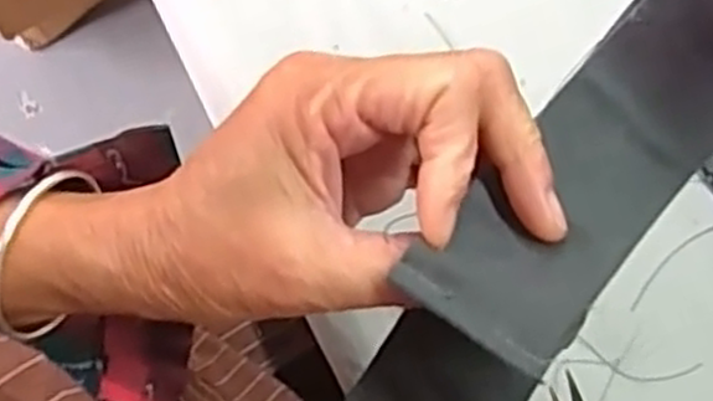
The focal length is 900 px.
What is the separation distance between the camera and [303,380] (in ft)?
1.53

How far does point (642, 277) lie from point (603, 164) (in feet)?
0.50

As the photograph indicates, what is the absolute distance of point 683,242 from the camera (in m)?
0.40

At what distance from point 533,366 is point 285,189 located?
0.08 meters

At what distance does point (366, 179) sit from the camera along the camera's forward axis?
26.8 cm

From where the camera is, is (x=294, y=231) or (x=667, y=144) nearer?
(x=294, y=231)

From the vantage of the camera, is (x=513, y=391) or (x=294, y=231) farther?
(x=513, y=391)

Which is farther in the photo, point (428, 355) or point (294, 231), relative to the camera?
point (428, 355)

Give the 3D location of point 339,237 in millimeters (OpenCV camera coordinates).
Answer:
(-4, 10, 236)

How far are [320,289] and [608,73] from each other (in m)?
0.11

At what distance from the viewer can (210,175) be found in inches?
9.52

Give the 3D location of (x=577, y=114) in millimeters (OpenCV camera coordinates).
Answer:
(64, -25, 261)

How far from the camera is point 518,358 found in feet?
0.72

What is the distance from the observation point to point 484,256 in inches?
9.29

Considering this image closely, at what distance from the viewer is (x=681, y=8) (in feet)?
0.87

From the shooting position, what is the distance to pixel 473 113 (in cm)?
22.8

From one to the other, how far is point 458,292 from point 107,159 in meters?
0.13

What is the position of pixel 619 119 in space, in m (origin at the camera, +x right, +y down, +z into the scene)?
(0.077, -0.023, 0.263)

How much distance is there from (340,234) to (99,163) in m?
0.10

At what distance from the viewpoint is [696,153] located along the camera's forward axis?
0.26 meters

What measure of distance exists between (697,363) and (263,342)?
0.22 metres
